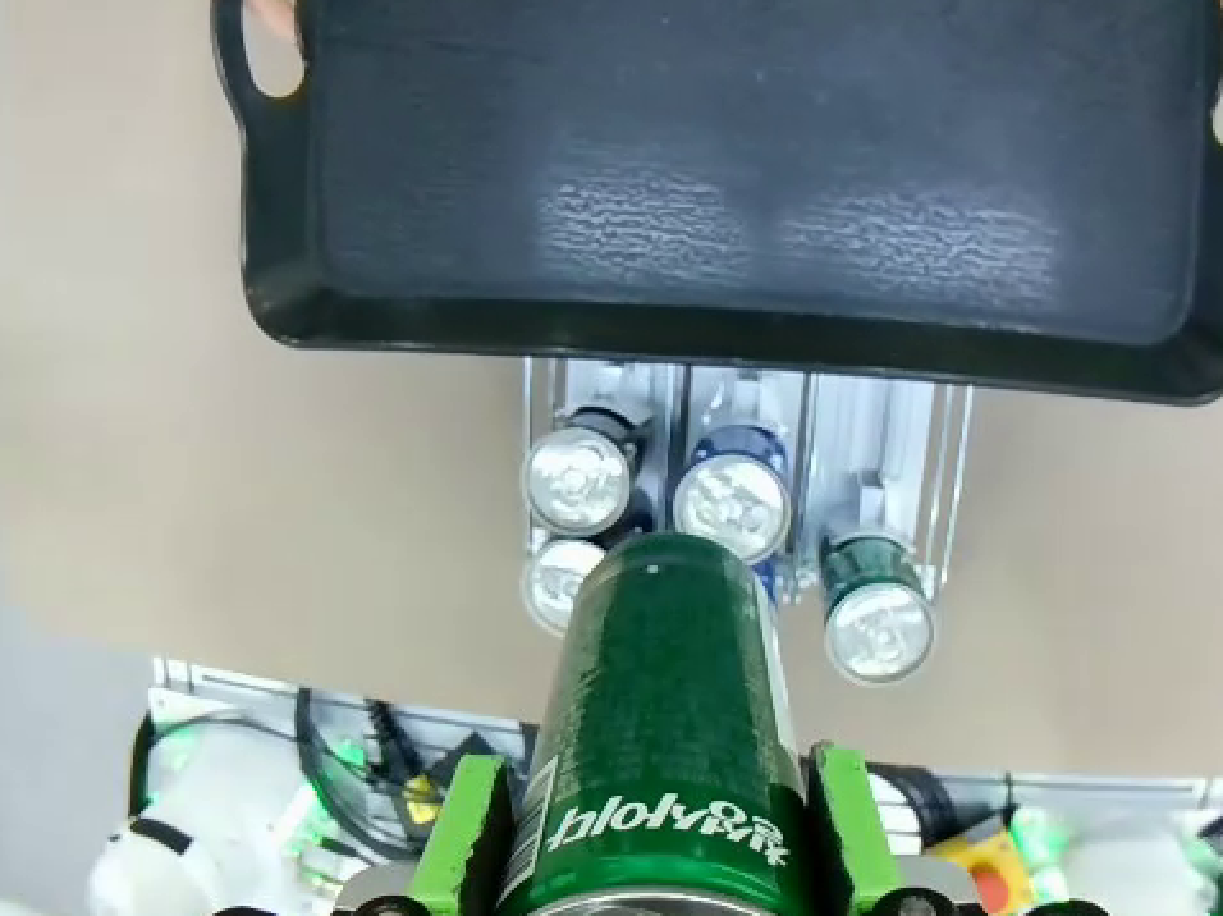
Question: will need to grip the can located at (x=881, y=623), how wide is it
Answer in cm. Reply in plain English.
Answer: The breadth of the can located at (x=881, y=623) is about 4.7 cm.

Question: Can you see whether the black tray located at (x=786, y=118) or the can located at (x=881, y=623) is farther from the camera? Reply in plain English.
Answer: Between the black tray located at (x=786, y=118) and the can located at (x=881, y=623), the one lying at greater depth is the can.

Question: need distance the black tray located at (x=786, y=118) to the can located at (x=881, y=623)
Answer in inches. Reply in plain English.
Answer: The direct distance between the black tray located at (x=786, y=118) and the can located at (x=881, y=623) works out to 8.9 in.

